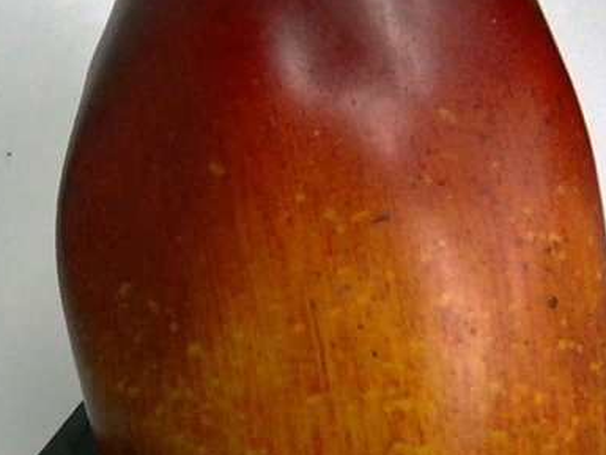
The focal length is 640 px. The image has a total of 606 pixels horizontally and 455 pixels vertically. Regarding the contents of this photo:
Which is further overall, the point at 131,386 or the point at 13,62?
the point at 13,62

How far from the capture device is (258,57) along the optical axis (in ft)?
0.199

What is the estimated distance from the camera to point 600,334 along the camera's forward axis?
0.065m

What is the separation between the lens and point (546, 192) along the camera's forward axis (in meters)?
0.063

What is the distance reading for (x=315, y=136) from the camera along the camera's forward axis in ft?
0.194

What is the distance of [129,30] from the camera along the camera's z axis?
2.67 inches

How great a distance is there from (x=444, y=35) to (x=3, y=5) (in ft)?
0.650

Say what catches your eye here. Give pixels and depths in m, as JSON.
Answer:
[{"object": "mango", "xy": [343, 218], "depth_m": 0.058}]

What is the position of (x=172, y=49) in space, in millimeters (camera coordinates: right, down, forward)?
(-13, -18, 63)

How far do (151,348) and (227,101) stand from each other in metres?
0.024

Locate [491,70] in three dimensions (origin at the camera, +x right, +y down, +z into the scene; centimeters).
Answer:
(1.9, -1.6, 6.4)

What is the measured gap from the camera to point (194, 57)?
0.204 feet

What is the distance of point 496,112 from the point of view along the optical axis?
0.206 feet

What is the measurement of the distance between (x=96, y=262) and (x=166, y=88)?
0.019m

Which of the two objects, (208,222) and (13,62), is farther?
(13,62)

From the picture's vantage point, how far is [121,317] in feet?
0.203
